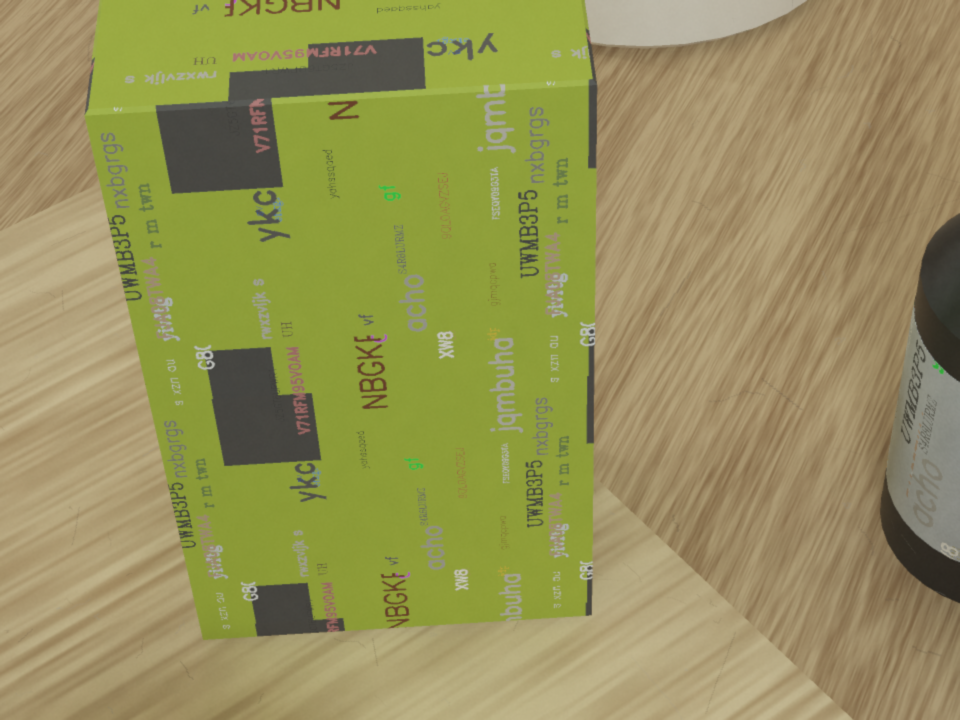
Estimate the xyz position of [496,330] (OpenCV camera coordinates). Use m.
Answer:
(0.003, -0.006, 0.417)

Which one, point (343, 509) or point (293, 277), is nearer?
point (293, 277)

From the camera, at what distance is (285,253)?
39.8cm

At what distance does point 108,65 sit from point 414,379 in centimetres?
9.4

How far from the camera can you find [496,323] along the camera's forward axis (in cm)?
41.5

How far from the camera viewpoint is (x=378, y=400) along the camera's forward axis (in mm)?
430

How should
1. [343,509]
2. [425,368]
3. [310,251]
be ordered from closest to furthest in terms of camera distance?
[310,251], [425,368], [343,509]

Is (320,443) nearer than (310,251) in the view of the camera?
No

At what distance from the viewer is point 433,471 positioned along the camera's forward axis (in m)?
0.448

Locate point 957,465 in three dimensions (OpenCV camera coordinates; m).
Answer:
(0.109, 0.024, 0.459)

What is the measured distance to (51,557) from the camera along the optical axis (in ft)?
1.670

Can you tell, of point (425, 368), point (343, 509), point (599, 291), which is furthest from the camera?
point (599, 291)

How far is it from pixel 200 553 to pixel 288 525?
23 millimetres

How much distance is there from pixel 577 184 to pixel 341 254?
49 mm

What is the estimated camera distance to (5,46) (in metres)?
0.657

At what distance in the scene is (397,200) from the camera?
0.390 metres

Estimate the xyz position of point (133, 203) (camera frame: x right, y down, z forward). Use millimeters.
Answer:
(-66, -30, 387)

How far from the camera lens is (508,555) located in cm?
47.1

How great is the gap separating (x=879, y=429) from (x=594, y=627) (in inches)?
3.91

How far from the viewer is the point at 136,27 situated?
387 millimetres

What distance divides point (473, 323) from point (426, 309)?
0.035ft

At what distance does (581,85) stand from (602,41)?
27.4cm

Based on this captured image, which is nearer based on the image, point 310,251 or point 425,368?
point 310,251
